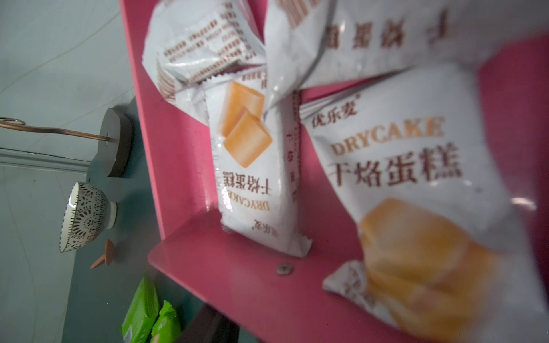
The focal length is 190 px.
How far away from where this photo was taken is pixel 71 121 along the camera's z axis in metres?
0.489

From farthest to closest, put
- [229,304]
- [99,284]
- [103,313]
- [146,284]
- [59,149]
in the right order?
[59,149] > [99,284] > [103,313] > [146,284] > [229,304]

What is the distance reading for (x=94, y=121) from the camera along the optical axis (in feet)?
1.645

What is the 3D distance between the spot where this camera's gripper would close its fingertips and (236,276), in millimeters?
30

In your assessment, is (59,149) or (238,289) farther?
(59,149)

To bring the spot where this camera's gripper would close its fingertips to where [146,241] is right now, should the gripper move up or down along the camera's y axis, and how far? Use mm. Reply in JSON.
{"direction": "down", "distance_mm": 44}

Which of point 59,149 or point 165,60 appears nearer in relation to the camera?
point 165,60

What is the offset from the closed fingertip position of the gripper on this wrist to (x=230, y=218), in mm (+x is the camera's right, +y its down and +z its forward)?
(-25, -28, -1)

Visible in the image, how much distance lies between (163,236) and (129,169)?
34.2 centimetres

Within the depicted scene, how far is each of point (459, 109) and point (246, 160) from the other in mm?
67

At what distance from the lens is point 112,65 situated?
389 mm

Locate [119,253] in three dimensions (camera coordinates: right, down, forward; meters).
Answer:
(-0.262, 0.132, 0.316)

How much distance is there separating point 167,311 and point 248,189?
18.7 centimetres

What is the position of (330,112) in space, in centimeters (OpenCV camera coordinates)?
(1.6, -1.6, 6.0)

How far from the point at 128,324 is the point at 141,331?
0.108ft

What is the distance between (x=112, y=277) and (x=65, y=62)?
15.06 inches

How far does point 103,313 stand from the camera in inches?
12.14

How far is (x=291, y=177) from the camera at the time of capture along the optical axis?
7.8cm

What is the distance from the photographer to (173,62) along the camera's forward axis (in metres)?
0.087

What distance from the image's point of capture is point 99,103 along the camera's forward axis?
17.99 inches

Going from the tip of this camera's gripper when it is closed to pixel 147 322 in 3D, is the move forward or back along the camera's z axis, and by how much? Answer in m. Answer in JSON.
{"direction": "forward", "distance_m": 0.114}

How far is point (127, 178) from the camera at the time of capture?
36.7 centimetres

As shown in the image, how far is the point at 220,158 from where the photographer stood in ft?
0.297

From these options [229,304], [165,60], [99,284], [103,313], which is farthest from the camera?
[99,284]

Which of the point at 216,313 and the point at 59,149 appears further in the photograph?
the point at 59,149

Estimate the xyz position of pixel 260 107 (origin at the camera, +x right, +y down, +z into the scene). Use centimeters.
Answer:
(-0.7, -2.2, 7.4)

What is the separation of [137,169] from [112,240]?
13.1 cm
